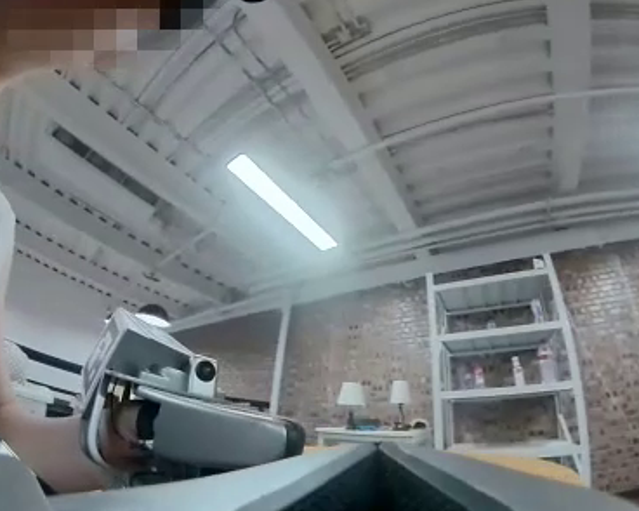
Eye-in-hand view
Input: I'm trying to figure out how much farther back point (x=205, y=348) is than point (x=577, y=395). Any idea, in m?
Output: 3.64
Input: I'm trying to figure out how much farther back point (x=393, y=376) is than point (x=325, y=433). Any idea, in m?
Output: 0.60
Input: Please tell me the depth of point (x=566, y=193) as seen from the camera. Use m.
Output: 1.73
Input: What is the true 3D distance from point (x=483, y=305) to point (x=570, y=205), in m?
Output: 1.28
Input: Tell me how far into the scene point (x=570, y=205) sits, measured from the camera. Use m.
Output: 1.75
